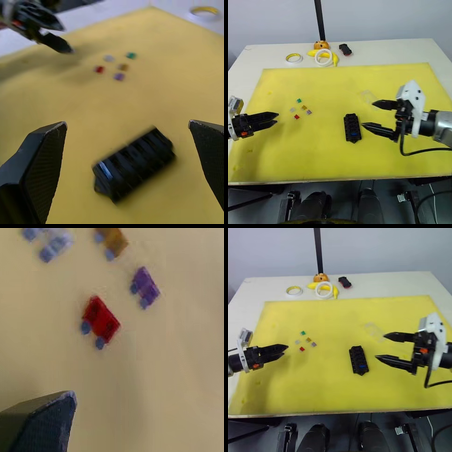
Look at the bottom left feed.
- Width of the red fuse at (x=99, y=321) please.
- 18 millimeters
